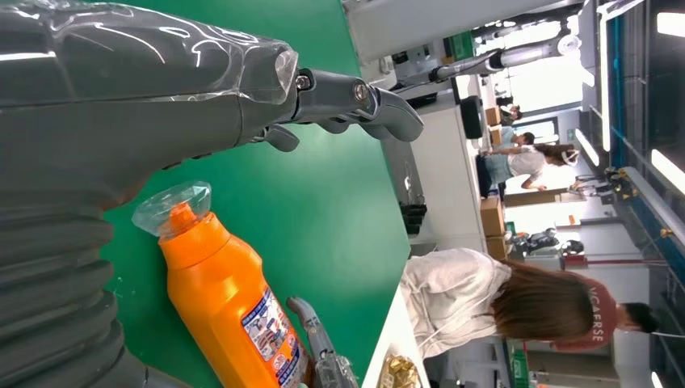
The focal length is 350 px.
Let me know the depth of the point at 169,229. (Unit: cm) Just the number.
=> 25.7
